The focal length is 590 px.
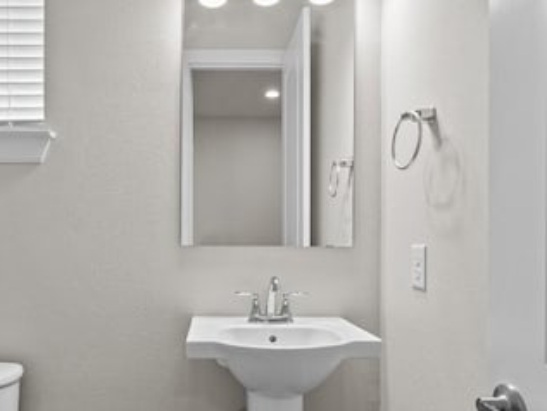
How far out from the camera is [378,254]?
81.4 inches

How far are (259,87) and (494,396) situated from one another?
1.38 m

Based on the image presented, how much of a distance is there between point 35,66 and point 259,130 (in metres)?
0.80

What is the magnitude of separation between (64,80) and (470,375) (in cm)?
153

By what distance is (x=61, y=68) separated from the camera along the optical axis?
1.98 meters

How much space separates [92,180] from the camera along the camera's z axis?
1.96m

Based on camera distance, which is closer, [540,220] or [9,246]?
[540,220]

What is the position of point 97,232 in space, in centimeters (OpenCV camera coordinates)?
(-60, 9, 196)

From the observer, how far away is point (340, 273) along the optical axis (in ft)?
6.72

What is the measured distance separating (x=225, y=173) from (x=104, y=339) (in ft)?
2.29

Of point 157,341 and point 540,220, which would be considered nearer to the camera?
point 540,220

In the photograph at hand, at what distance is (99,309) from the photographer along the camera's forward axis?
195 centimetres

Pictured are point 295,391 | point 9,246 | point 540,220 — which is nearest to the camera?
point 540,220

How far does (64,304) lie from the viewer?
1935 mm

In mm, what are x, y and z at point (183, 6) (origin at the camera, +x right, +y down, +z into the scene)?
(-307, -668, 2027)

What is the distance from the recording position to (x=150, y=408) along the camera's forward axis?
1.95m

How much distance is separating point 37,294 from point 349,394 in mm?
1118

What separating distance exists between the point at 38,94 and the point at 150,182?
49cm

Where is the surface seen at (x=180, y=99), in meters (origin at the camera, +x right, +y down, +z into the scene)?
(-0.32, -0.36, 2.01)

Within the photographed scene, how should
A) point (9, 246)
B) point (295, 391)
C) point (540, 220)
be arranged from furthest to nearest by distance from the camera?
1. point (9, 246)
2. point (295, 391)
3. point (540, 220)

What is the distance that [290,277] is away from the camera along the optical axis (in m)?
2.03

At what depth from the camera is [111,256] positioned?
6.43 ft
